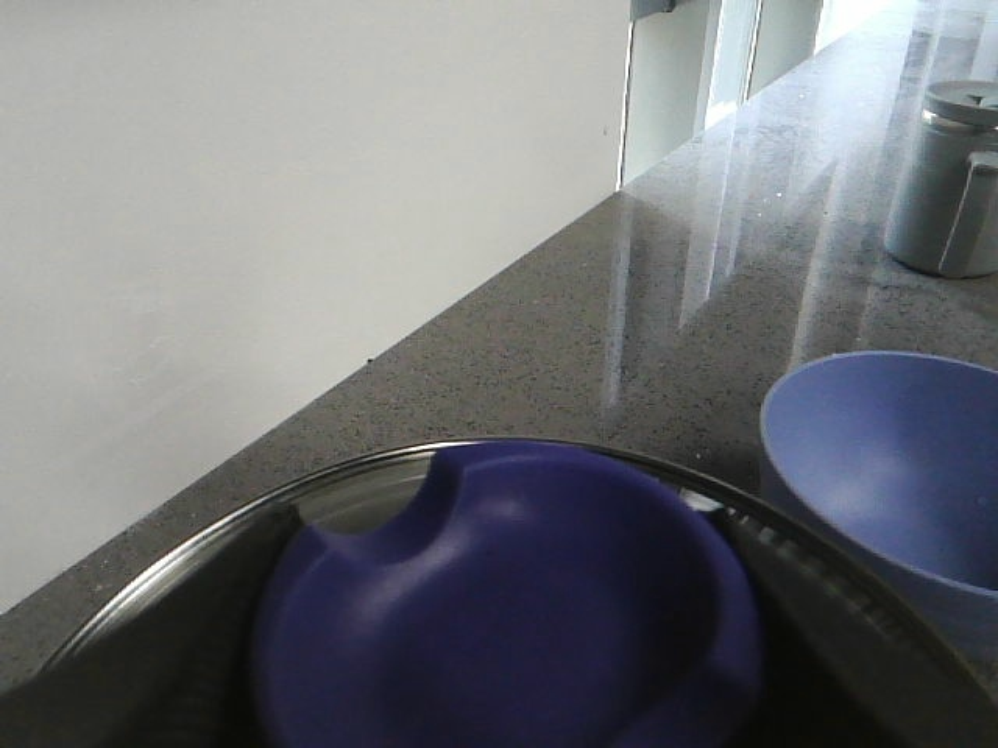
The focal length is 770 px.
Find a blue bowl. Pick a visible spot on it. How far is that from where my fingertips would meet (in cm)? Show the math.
Where the fingertips would meet: pixel (497, 560), depth ~ 11.6 cm
Blue bowl: pixel (549, 603), depth ~ 10.6 cm
Ahead = object depth - fingertip depth = 10.6 - 11.6 = -1.0 cm
Right of the fingertips ~ 0.7 cm
Down from the fingertips ~ 0.3 cm
Distance = sqrt(ahead**2 + right**2 + down**2) = sqrt((-1.0)**2 + 0.7**2 + 0.3**2) = 1.3 cm
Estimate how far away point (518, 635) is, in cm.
10.2
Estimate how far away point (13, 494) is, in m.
0.32
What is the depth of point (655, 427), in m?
0.44
